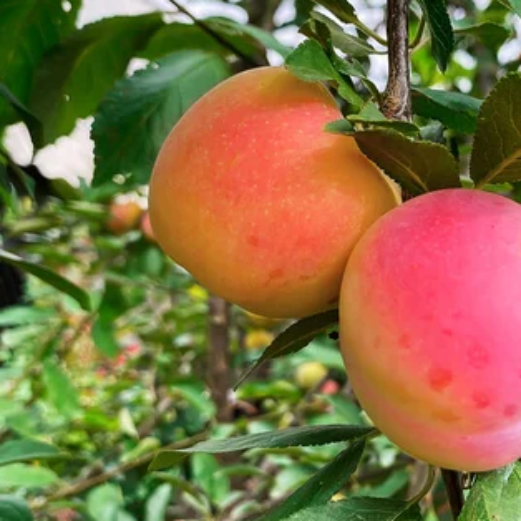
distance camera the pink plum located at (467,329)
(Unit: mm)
Somewhere near 187 mm.

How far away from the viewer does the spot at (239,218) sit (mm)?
203 mm, roughly.

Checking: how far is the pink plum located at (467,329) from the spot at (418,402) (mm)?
They're about 16 mm apart.

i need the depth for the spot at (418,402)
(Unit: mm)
It's about 189 mm away.

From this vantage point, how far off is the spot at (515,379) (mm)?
Depth: 187 mm.

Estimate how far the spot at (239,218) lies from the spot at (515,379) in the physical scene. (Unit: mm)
It comes to 60 mm.

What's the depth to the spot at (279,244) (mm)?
Roughly 202 mm from the viewpoint.

